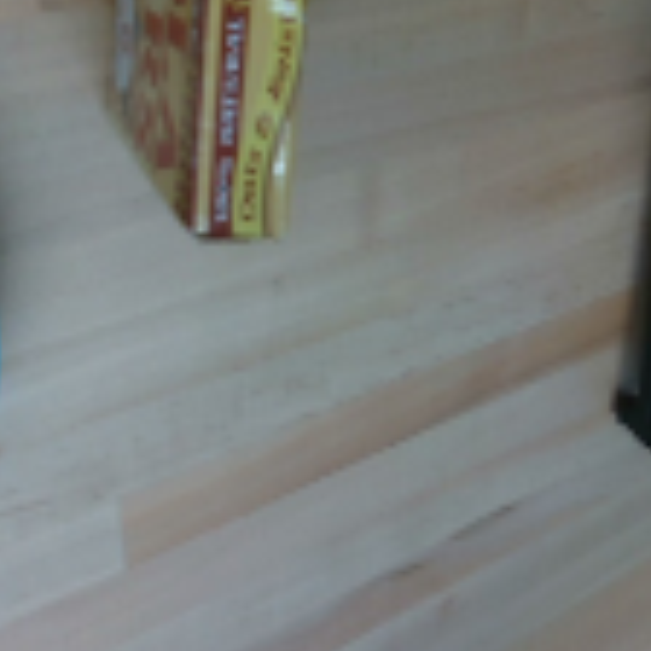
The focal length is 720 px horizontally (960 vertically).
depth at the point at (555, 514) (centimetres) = 57.3
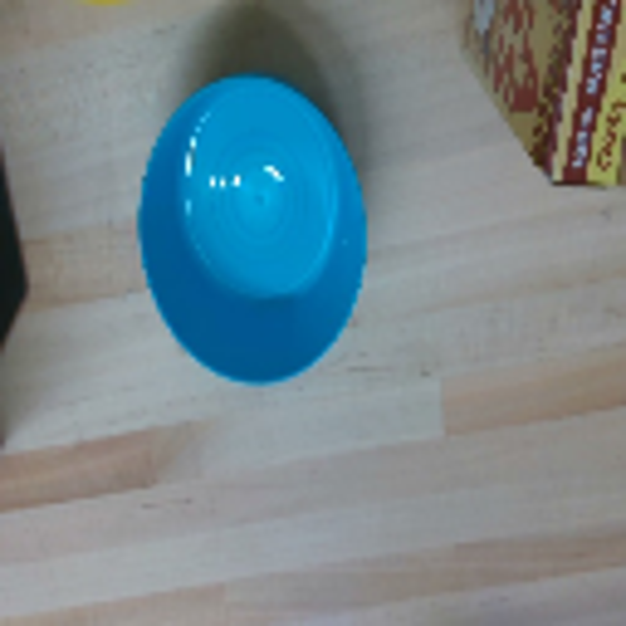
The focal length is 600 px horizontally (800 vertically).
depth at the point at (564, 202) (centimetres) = 34.7
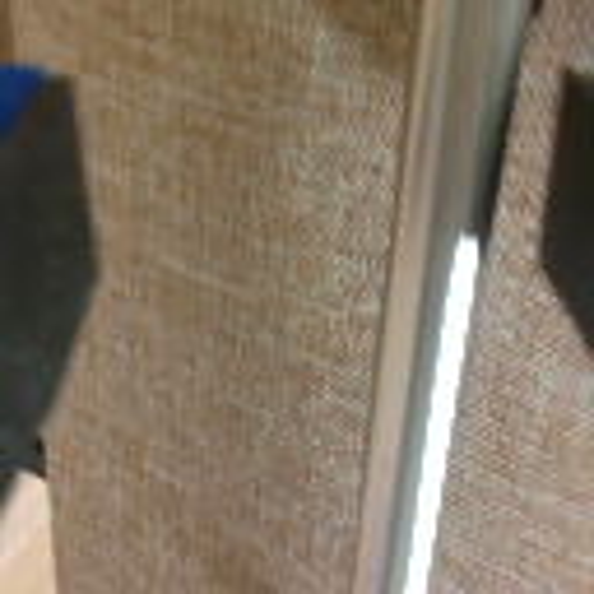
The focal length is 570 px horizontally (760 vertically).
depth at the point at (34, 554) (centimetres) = 52.6
